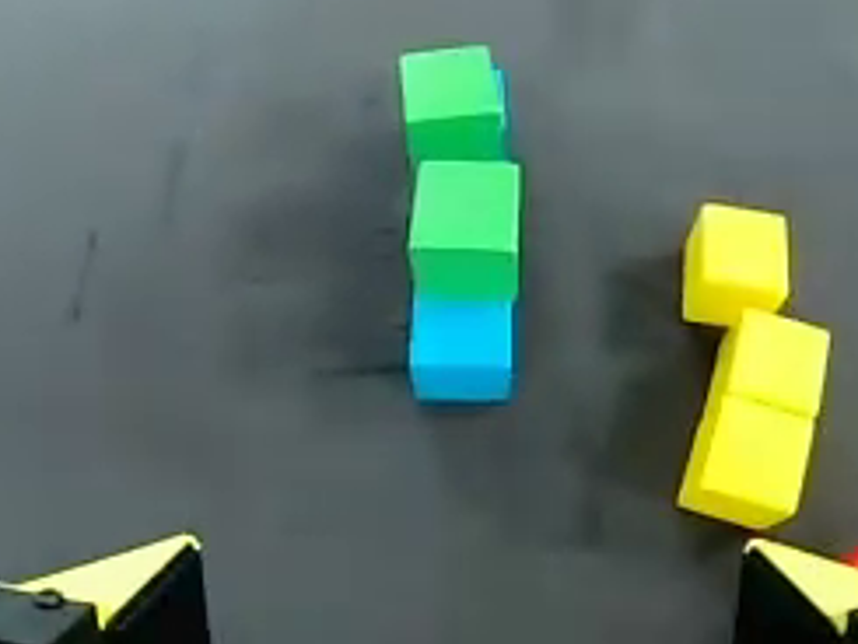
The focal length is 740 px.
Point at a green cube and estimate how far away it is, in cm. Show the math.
Pixel: (471, 197)
Endpoints: (464, 162), (464, 299)
Apparent size = 299 - 162 = 137 px
Real size ≈ 4.0 cm
Distance from the camera = focal length × real size / apparent size = 740 × 4.0 / 137 = 21.6 cm
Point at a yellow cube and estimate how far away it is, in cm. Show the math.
Pixel: (740, 250)
Endpoints: (732, 322), (741, 207)
Apparent size = √((741 - 732)² + (322 - 207)²) = 115 px
Real size ≈ 3.9 cm
Distance from the camera = focal length × real size / apparent size = 740 × 3.9 / 115 = 25.1 cm
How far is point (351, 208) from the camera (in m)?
0.279
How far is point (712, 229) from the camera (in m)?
0.234
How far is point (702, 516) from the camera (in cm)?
21.9
